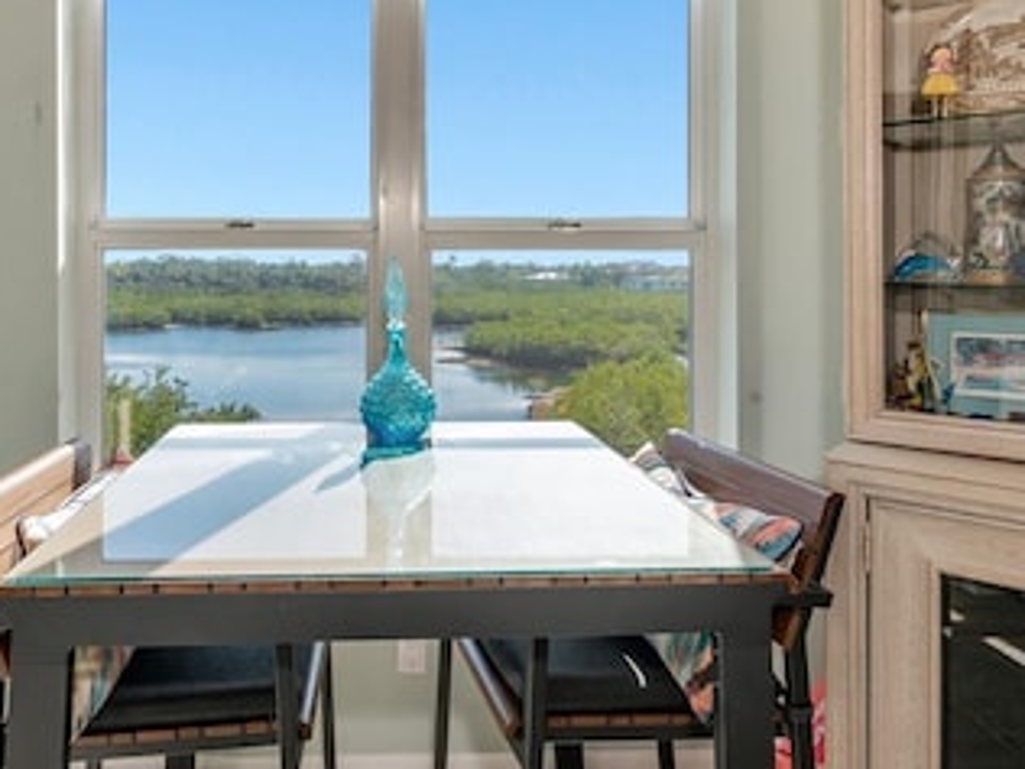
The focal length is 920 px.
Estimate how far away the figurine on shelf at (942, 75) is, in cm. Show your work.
Edge pixels: (949, 43), (934, 117)
Physical size ≈ 13.8 cm
Size in the image = √((949 - 934)² + (117 - 43)²) = 76 px
Depth = focal length × physical size / size in the image = 920 × 13.8 / 76 = 167.1 cm
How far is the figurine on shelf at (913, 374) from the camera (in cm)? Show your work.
Edge pixels: (917, 337), (916, 412)
Physical size ≈ 13.8 cm
Size in the image = √((917 - 916)² + (412 - 337)²) = 75 px
Depth = focal length × physical size / size in the image = 920 × 13.8 / 75 = 169.3 cm
